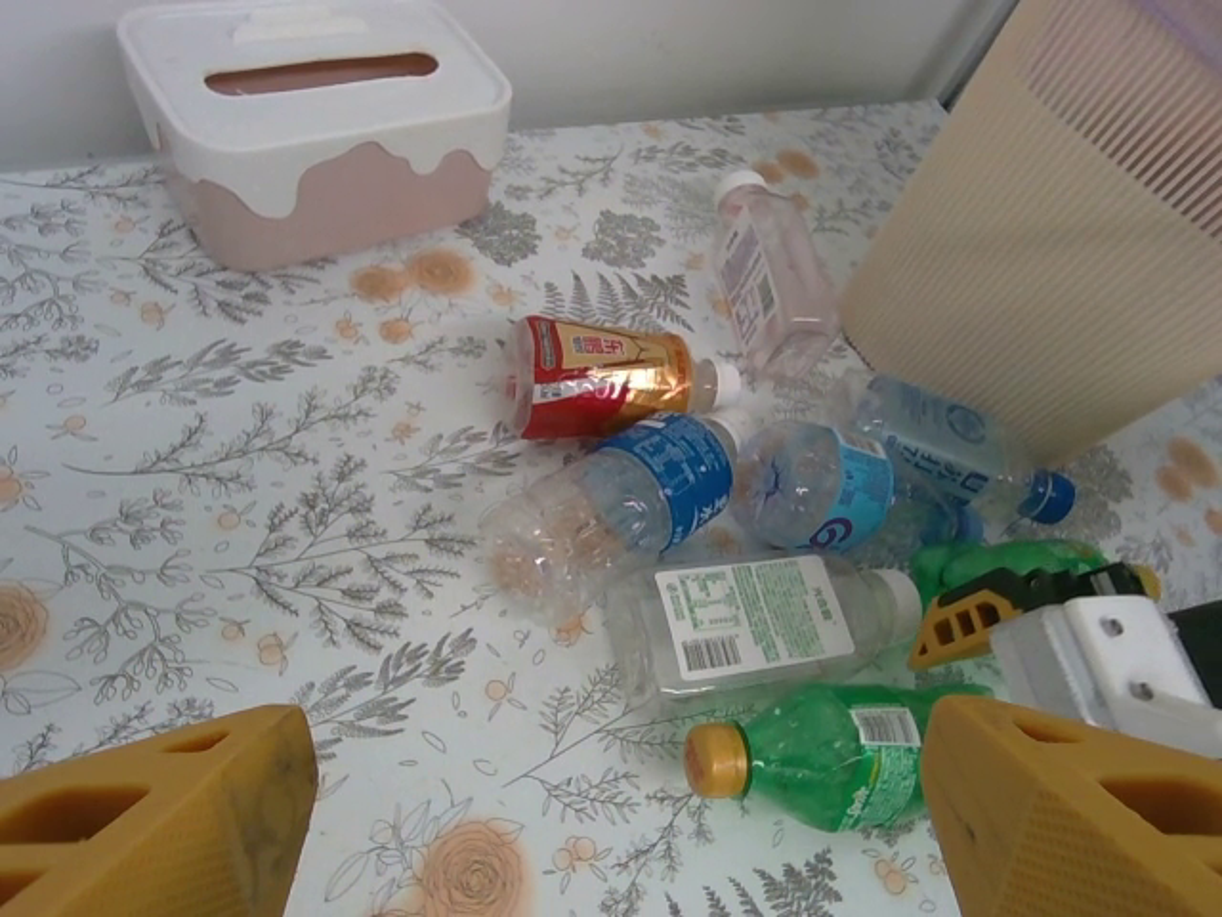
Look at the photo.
Q1. is the yellow cap @ (715, 753) thinner than 4 cm across
A: No
B: Yes
A1. B

Q2. What depth does the camera see the green plastic bottle @ (829, 753) at?
A: 15.0 cm
B: 31.2 cm
A2. B

Q3. Give me the direct distance from the green plastic bottle @ (829, 753) to the yellow cap @ (715, 753).
A: 9.4 cm
B: 1.3 cm
C: 2.5 cm
D: 4.8 cm
A3. D

